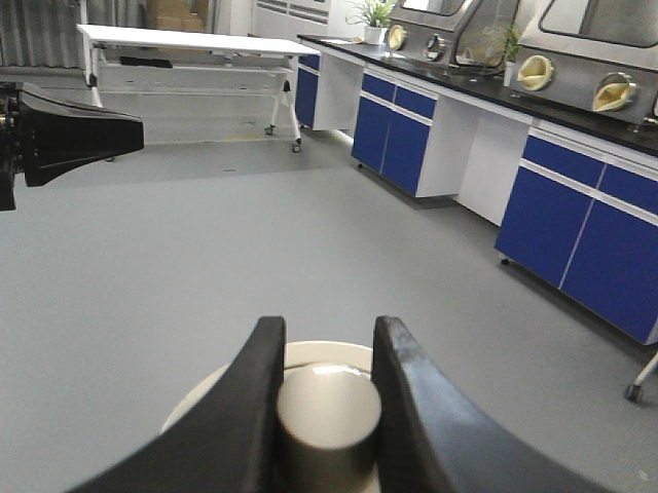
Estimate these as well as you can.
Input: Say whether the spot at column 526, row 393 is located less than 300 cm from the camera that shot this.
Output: yes
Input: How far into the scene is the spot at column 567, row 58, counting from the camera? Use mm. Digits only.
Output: 2179
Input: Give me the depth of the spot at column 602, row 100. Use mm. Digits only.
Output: 2045
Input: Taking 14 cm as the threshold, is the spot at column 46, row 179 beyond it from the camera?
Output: yes
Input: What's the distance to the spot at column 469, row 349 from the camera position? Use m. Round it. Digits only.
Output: 1.82
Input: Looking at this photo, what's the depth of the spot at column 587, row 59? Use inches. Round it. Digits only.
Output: 83
